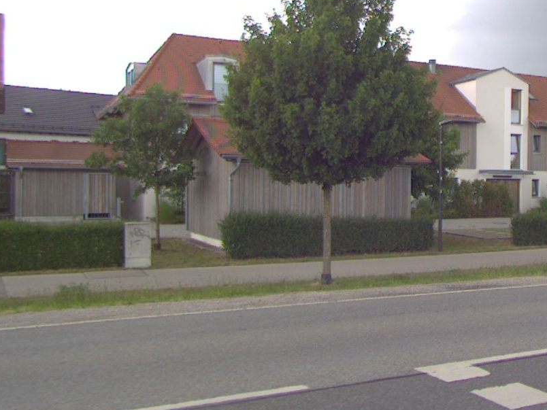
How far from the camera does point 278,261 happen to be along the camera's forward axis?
59.0 feet

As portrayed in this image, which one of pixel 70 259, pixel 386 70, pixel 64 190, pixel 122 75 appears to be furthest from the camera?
pixel 122 75

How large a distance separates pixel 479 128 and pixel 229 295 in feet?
113

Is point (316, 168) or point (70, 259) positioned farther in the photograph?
point (70, 259)

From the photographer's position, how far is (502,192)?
38.9 meters

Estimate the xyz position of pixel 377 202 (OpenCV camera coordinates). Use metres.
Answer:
(3.47, -0.05, 22.18)

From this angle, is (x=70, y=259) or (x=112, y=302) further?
(x=70, y=259)

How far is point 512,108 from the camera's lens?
43.3 meters

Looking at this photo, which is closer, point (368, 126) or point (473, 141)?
point (368, 126)

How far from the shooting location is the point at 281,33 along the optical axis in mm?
13020

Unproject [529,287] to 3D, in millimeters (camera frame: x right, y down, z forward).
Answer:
(3843, 1211, 9656)

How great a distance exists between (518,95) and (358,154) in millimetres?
33352

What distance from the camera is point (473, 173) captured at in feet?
127

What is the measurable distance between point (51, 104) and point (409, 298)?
59172mm

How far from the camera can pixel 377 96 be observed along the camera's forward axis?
1230 centimetres

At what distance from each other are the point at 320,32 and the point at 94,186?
23.6m

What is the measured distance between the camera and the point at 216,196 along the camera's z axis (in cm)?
2189

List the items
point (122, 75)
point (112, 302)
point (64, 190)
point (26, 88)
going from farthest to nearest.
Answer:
point (26, 88) > point (122, 75) > point (64, 190) > point (112, 302)

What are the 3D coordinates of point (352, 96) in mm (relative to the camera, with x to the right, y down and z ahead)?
(1466, -1923, 12319)

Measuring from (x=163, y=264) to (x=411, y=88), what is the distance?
7.92 meters

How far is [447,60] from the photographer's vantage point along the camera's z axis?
4643 centimetres

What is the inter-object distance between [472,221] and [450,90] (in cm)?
1449

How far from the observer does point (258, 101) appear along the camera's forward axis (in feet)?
42.1
